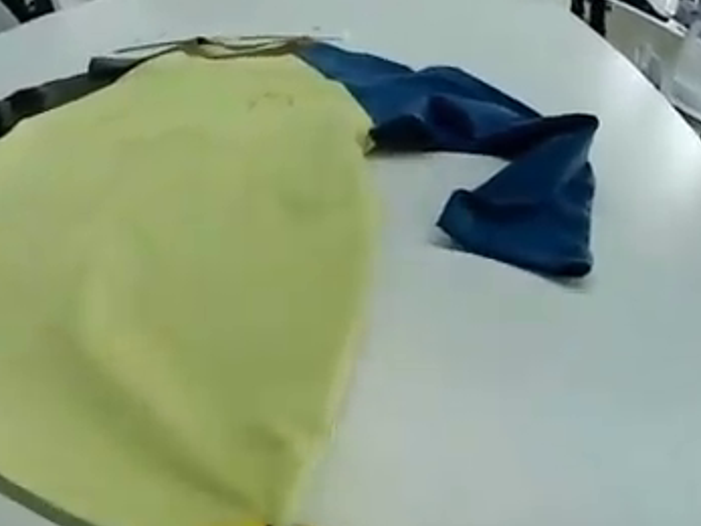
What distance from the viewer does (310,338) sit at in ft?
0.539

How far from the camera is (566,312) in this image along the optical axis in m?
0.184

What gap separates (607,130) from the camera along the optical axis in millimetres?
332

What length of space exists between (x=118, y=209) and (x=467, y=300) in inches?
7.61

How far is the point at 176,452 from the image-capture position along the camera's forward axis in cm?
12.8

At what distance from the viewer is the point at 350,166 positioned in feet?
0.791

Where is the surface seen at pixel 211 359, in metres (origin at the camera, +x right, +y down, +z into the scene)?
(-0.054, 0.037, 0.155)

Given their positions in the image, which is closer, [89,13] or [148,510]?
[148,510]

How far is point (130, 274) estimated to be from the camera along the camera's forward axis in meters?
0.185

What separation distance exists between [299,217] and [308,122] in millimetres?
97

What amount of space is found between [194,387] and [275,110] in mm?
216

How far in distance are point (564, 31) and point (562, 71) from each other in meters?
0.282

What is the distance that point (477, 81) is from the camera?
330 millimetres

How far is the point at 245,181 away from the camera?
234mm

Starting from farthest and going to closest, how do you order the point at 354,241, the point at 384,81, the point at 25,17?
1. the point at 25,17
2. the point at 384,81
3. the point at 354,241

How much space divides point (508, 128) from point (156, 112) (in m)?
0.261

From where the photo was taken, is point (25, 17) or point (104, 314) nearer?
point (104, 314)

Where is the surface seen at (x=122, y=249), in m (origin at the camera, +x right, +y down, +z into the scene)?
(-0.115, -0.010, 0.196)

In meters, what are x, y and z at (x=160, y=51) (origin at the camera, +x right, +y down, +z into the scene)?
(-0.191, -0.238, 0.389)

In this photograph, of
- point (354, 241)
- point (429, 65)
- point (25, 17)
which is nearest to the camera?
point (354, 241)

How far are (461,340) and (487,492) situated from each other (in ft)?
0.205

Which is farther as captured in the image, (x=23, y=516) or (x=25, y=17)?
(x=25, y=17)

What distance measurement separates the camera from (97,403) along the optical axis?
138 mm
